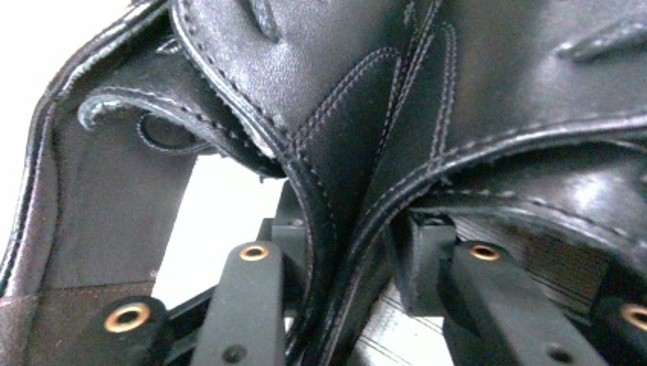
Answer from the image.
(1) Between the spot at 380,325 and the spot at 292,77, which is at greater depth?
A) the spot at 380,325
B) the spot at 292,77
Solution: A
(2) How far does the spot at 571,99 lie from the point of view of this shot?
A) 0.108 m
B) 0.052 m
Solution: B
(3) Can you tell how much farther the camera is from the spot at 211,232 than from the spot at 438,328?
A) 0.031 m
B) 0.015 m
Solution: A
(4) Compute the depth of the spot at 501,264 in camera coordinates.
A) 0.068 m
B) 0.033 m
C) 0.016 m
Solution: A
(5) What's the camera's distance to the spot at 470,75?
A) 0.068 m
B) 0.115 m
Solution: A
